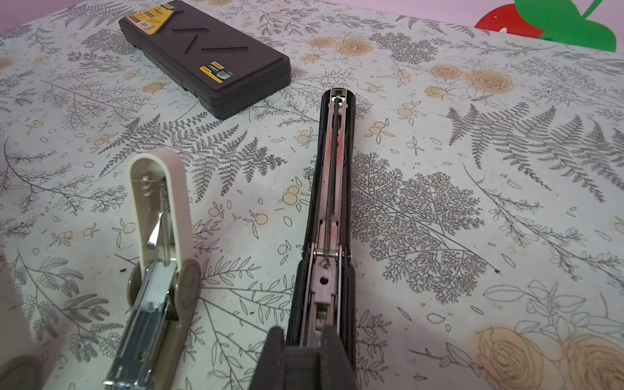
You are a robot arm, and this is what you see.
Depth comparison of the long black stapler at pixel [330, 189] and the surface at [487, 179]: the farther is the surface at [487, 179].
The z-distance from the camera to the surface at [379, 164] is twenty-three centimetres.
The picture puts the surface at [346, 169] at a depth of twenty centimetres.
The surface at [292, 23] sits forty centimetres from the camera.
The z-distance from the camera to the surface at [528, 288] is seventeen centimetres.
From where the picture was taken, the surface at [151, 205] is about fifteen centimetres away.
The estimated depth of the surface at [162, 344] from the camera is fifteen centimetres.
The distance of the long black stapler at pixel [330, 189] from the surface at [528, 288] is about twelve centimetres.
